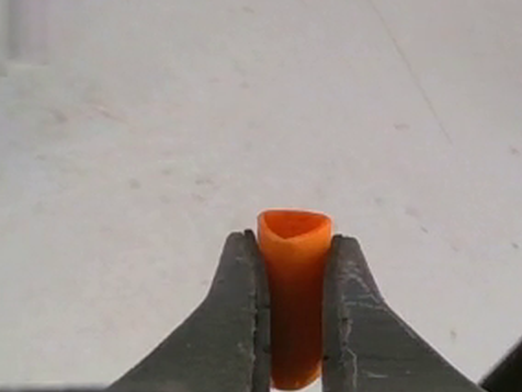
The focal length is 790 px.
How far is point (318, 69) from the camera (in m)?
0.340
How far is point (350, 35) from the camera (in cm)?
34.9
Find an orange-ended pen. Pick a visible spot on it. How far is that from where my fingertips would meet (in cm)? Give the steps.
Where the fingertips would meet: at (301, 256), depth ≈ 14.9 cm
Orange-ended pen: at (295, 232), depth ≈ 13.1 cm
Forward = object depth - fingertip depth = 13.1 - 14.9 = -1.8 cm
Right of the fingertips ≈ -0.1 cm
Down from the fingertips ≈ -0.6 cm
Distance = sqrt(forward^2 + right^2 + down^2) = sqrt((-1.8)^2 + (-0.1)^2 + (-0.6)^2) = 1.9 cm
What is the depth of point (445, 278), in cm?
35.3
